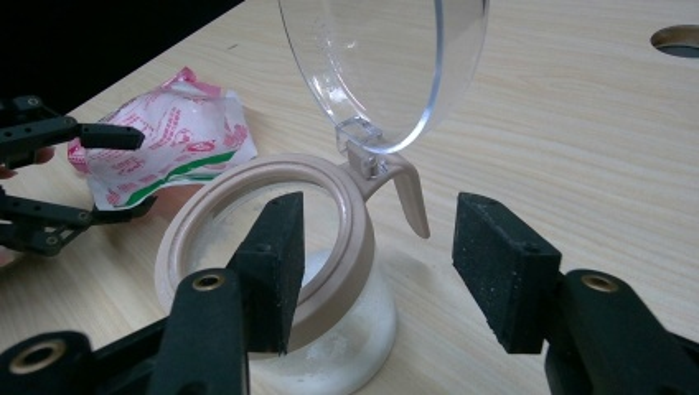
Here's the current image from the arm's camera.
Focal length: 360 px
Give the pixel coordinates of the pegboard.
not visible
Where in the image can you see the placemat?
can't see any placemat
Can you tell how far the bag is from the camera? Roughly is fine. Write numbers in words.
eleven inches
